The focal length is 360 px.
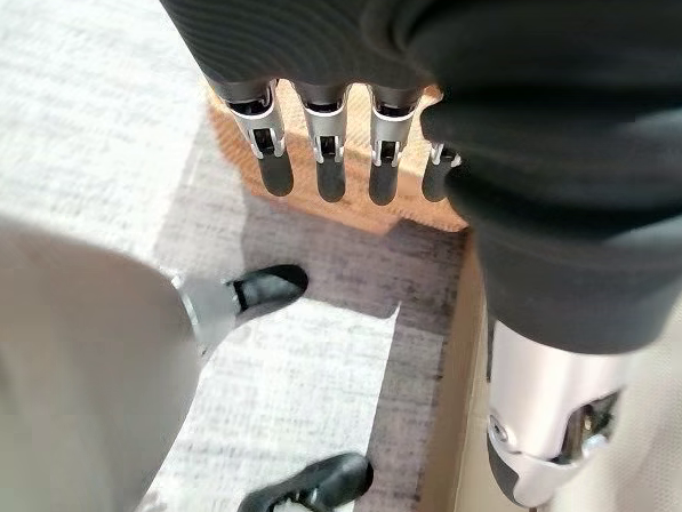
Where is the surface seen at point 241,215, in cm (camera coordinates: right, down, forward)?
(-16.6, -6.8, 60.6)

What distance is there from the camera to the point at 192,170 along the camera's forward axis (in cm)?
61.2

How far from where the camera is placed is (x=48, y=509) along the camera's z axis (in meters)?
0.126

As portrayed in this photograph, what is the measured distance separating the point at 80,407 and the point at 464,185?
17.6 centimetres

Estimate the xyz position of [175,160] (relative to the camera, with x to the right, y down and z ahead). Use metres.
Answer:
(-0.276, -0.159, 0.612)

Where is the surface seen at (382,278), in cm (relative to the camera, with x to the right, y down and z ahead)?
(7.3, 3.9, 61.9)

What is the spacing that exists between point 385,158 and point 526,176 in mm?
115

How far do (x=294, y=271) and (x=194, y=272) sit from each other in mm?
155

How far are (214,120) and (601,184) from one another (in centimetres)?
43.3

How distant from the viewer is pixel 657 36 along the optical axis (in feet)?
0.125

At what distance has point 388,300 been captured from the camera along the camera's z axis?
61.1 centimetres

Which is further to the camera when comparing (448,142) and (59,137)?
(59,137)

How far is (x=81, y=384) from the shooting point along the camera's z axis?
0.512 ft

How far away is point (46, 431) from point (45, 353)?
29mm

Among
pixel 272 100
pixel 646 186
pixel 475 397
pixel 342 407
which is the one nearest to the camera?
pixel 646 186

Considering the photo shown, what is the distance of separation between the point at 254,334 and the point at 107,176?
344mm

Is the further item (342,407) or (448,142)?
(342,407)

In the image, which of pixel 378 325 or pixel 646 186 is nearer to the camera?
pixel 646 186

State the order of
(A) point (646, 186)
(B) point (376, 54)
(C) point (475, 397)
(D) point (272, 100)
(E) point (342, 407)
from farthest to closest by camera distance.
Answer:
(E) point (342, 407)
(C) point (475, 397)
(D) point (272, 100)
(B) point (376, 54)
(A) point (646, 186)

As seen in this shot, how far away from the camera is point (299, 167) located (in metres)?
0.465

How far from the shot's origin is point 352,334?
1.925ft

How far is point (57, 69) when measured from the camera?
0.620 metres

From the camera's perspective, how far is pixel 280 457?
0.526 m
